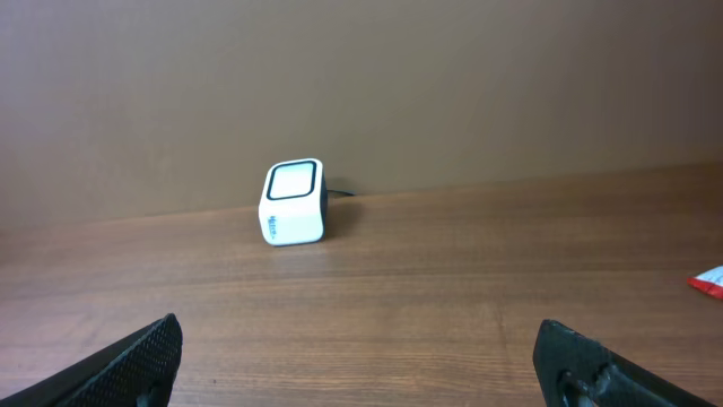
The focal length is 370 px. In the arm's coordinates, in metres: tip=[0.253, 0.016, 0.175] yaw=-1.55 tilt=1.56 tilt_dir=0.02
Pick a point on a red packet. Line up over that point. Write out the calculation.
Red packet: pixel (708, 282)
Spot straight below the gripper: below the picture
Gap right in the picture: about 0.289 m
Gap up in the picture: about 0.193 m
Picture right, in the arm's axes = (cos(yaw), sin(yaw)) = (cos(-1.55), sin(-1.55)) = (0.021, -1.000)
Picture up, in the arm's axes = (-sin(yaw), cos(yaw)) = (1.000, 0.021)
Move = gap right * picture right + gap up * picture up = 0.289 * (0.021, -1.000) + 0.193 * (1.000, 0.021) = (0.199, -0.285) m
Goal = tip + move = (0.253, 0.016) + (0.199, -0.285) = (0.452, -0.269) m
Length of the move = sqrt(0.199^2 + (-0.285)^2) = 0.348 m
Lined up before the move (within 0.02 m)? 0.348 >= 0.02, so no
